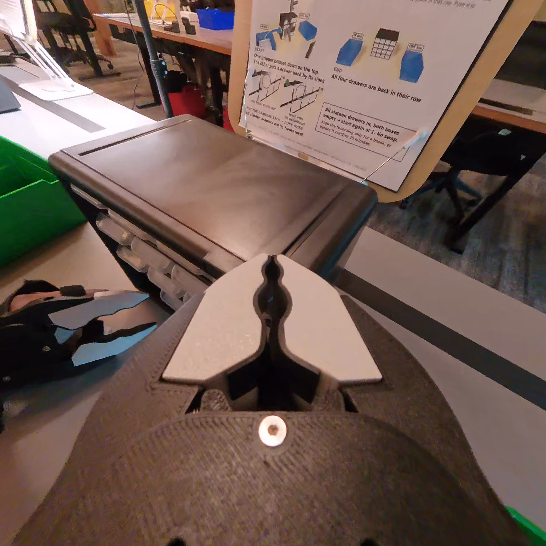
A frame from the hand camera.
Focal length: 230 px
which is nearer, pixel column 231, row 104 or pixel column 368, row 258
Tell me briefly.
That's pixel column 231, row 104.

When you look at this photo, can you tell me which of the two, pixel column 444, row 50 or pixel column 90, row 229, is positioned farther away from the camera that took it? Tell me briefly.
The farther one is pixel column 90, row 229.

distance from camera to pixel column 186, row 220? Tell me briefly.
I'd estimate 16 centimeters.

